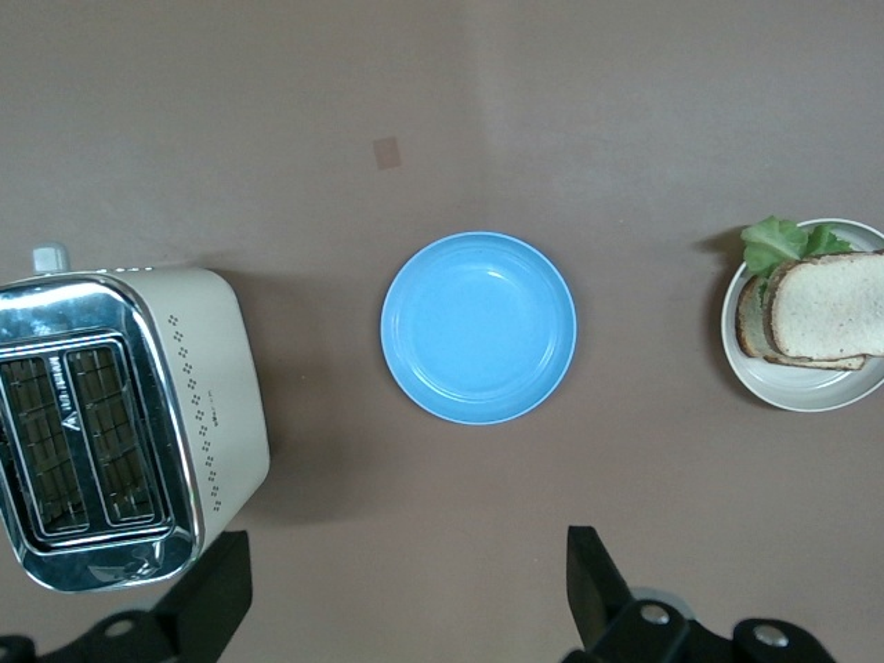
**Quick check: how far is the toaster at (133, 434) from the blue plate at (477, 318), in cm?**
32.4 cm

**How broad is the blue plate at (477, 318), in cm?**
19.8 cm

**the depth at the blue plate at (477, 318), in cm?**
55.8 cm

